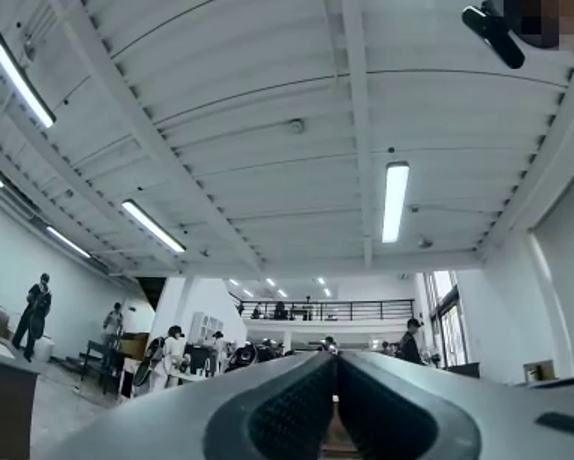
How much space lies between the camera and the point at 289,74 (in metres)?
1.49

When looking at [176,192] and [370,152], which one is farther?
[176,192]

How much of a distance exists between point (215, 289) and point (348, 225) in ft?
12.67

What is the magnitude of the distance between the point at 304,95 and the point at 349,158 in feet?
2.36

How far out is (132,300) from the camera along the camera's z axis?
17.569 ft

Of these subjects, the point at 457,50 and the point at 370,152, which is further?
the point at 370,152

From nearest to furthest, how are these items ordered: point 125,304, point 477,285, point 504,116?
point 504,116, point 477,285, point 125,304

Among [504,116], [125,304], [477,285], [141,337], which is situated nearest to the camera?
[504,116]

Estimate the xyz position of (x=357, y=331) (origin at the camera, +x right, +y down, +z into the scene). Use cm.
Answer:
(178.4, 270.2, 537.1)

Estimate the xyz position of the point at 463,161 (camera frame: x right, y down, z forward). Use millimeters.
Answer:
(1692, -706, 1731)

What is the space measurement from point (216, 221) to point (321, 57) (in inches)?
89.64

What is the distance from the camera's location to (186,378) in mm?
3054

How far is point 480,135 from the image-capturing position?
1.48 metres

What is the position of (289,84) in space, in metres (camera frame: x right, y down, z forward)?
(-0.011, -1.097, 1.554)

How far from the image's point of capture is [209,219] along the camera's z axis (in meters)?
2.92

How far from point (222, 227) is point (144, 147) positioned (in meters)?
1.43

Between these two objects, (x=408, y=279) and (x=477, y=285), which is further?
(x=408, y=279)

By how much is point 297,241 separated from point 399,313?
3873mm

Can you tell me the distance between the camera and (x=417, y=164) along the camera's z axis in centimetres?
190.0

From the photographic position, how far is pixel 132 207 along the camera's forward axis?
8.703 feet

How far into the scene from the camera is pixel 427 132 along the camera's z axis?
1617 mm

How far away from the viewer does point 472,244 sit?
2.82 metres

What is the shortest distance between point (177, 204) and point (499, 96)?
3721 mm
